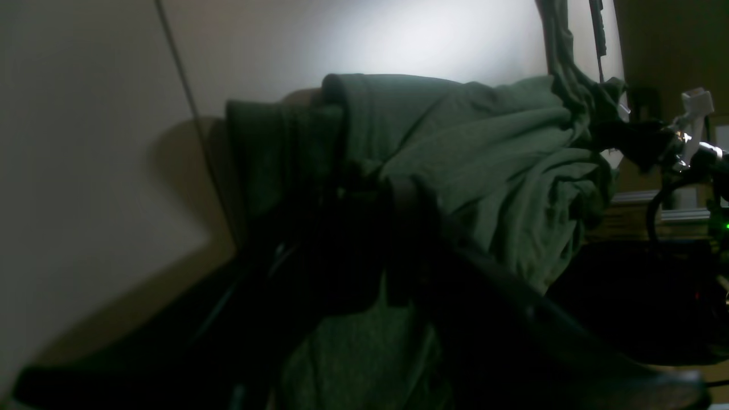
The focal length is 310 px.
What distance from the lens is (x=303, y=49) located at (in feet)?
0.428

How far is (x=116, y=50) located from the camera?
8.8cm

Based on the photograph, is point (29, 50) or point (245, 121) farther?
point (245, 121)

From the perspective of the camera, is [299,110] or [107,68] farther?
[299,110]

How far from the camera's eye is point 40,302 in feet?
0.254

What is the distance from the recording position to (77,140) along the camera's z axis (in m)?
0.082

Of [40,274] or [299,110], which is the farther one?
[299,110]

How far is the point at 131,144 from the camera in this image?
0.090 metres

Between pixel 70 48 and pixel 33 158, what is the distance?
0.102 ft

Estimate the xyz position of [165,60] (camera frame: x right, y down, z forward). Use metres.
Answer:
(-0.064, -0.046, 0.096)

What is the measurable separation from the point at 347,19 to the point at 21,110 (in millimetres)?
124

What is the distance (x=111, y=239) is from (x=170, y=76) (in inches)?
2.08

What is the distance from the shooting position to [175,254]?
0.322 ft

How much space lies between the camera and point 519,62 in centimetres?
27.5

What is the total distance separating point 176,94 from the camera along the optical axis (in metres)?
0.098

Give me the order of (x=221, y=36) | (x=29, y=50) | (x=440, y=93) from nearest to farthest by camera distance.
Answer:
(x=29, y=50) < (x=221, y=36) < (x=440, y=93)

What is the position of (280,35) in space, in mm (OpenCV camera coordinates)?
(-36, -69, 123)

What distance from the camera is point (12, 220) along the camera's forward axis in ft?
0.242

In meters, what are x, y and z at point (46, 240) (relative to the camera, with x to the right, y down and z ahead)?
(-0.083, 0.008, 0.078)

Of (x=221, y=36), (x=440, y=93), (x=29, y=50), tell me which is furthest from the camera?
(x=440, y=93)

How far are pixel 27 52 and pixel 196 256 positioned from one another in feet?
0.223

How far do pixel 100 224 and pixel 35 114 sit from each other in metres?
0.031
